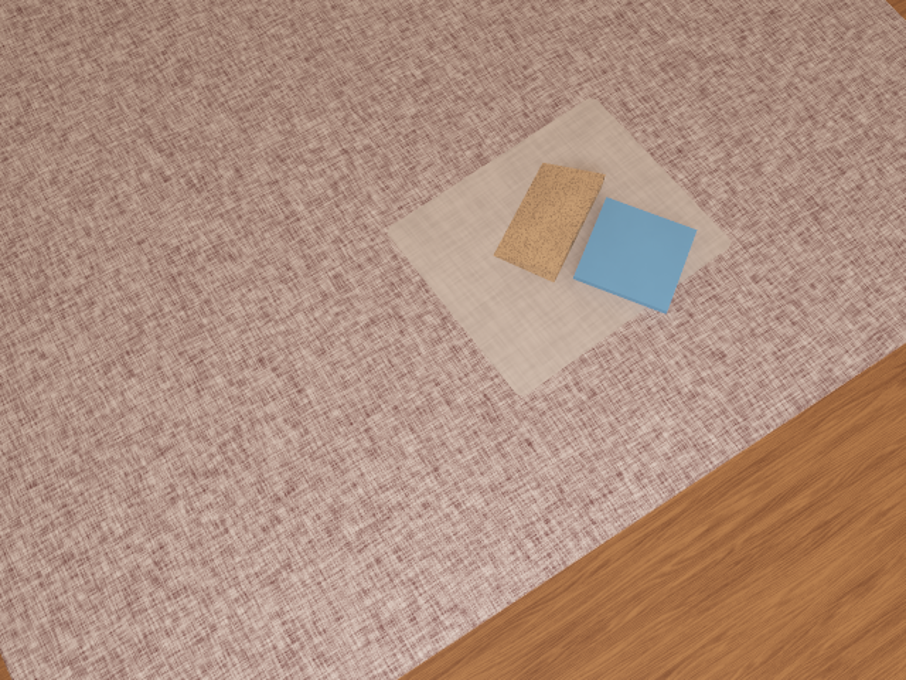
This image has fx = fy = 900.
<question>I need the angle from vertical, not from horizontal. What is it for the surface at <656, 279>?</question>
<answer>90 degrees</answer>
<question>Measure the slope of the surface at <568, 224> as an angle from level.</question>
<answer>20 degrees</answer>
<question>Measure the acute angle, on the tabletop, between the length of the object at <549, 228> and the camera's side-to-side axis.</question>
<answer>64 degrees</answer>
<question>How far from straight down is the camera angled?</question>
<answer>21 degrees</answer>
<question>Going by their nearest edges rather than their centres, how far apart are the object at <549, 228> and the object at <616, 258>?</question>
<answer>1 cm</answer>
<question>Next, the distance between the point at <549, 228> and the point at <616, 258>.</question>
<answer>8 cm</answer>
